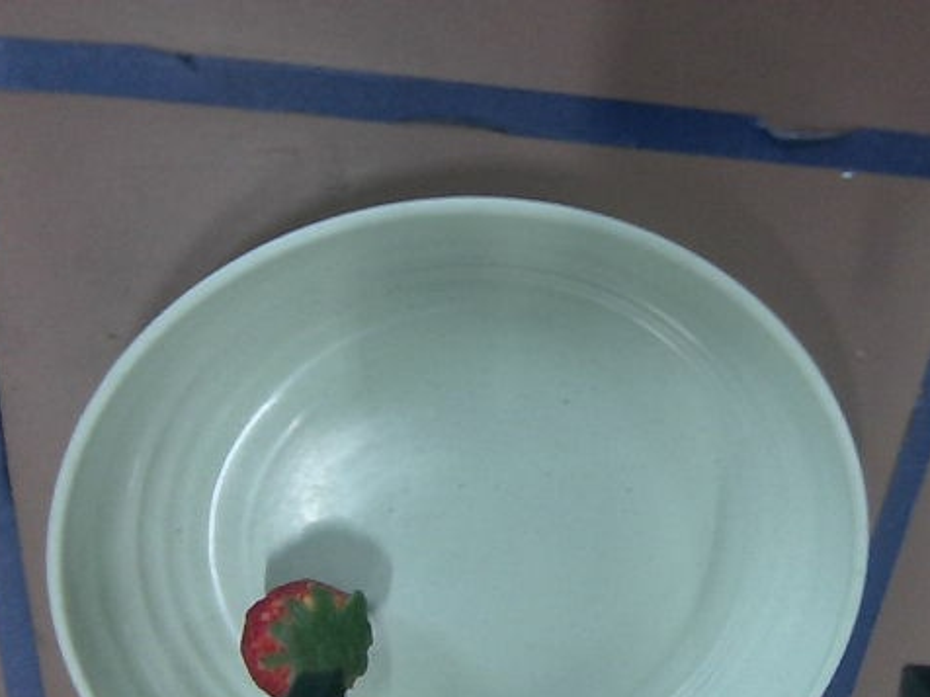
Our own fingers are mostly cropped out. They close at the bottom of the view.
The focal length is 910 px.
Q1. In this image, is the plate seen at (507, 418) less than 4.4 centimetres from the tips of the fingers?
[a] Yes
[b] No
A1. b

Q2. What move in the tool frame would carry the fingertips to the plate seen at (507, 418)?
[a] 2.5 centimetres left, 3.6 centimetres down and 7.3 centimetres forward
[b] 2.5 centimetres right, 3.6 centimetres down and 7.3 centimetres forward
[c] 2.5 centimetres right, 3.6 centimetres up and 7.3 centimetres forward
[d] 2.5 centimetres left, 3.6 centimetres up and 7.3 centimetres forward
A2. d

